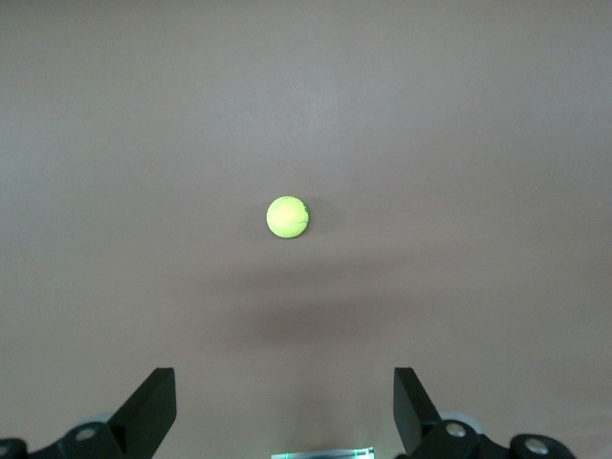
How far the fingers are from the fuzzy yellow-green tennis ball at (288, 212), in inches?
About 16.8 in from the fuzzy yellow-green tennis ball at (288, 212).
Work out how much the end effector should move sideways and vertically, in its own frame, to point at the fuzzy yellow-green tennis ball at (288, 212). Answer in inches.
To line the gripper up with the fuzzy yellow-green tennis ball at (288, 212) in its own frame, it should move 0.9 in left and 2.3 in up.
